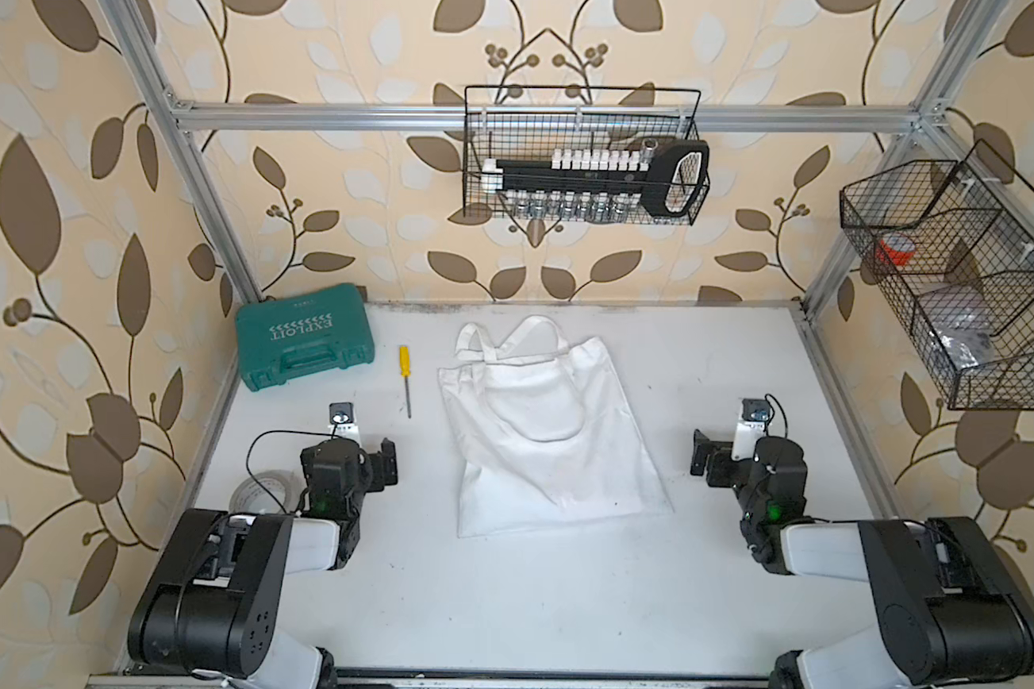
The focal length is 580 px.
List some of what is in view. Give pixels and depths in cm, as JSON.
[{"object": "clear plastic bag in basket", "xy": [968, 331], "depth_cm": 75.5}, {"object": "red item in basket", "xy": [896, 248], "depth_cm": 88.7}, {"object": "black socket bit holder", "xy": [666, 178], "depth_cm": 85.8}]
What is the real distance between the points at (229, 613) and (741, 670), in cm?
67.1
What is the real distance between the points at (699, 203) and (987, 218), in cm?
36.9
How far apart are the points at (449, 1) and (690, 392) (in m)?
0.758
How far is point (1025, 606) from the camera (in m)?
0.456
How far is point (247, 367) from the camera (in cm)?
106.7
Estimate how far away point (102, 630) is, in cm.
81.4
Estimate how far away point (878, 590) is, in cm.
50.0
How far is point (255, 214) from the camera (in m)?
1.095
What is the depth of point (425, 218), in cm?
109.7
